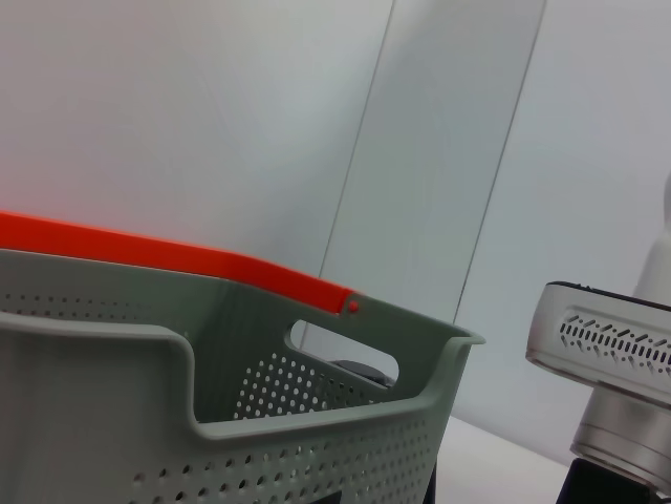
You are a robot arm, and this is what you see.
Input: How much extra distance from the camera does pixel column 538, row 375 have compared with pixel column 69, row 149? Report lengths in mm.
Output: around 482 millimeters
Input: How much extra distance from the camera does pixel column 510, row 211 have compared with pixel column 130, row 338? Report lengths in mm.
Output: around 768 millimeters
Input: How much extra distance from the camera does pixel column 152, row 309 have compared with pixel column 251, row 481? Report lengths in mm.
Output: around 243 millimeters
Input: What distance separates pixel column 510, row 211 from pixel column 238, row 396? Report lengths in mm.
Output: around 575 millimeters
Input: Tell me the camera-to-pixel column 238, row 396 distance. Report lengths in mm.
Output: around 542 millimeters
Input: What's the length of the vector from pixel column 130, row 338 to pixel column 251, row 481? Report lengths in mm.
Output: around 98 millimeters
